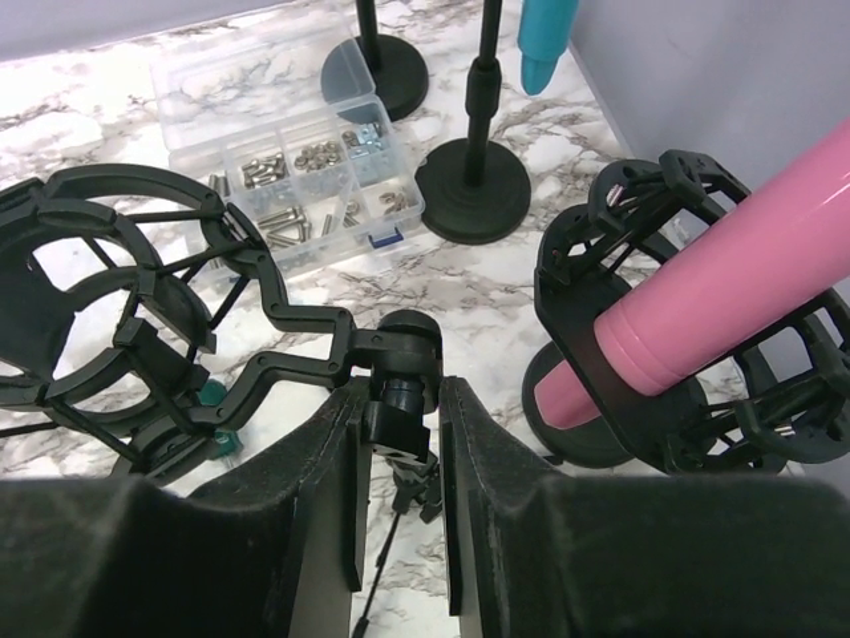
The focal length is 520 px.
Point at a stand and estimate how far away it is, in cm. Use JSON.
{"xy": [473, 182], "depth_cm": 46.6}
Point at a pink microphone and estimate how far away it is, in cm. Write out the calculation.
Pixel: (777, 251)
Edges: (714, 223), (785, 313)
Apparent size = √((785 - 714)² + (313 - 223)²) = 115 px
Real size ≈ 3.1 cm
Depth = focal length × real size / apparent size = 520 × 3.1 / 115 = 14.0 cm
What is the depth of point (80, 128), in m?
0.519
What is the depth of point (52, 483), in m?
0.034
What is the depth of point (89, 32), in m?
0.554
